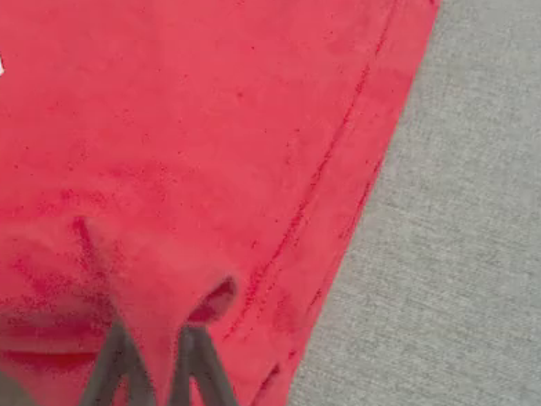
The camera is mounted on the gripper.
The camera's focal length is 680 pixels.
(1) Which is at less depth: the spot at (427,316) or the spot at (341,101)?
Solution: the spot at (427,316)
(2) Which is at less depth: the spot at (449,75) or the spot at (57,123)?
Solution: the spot at (57,123)
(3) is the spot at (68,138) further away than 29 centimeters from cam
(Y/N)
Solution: N
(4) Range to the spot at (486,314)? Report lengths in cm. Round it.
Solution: 20 centimeters
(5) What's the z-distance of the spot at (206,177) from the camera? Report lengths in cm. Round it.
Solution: 22 centimeters
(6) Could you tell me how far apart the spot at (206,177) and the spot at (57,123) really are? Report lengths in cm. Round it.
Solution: 6 centimeters
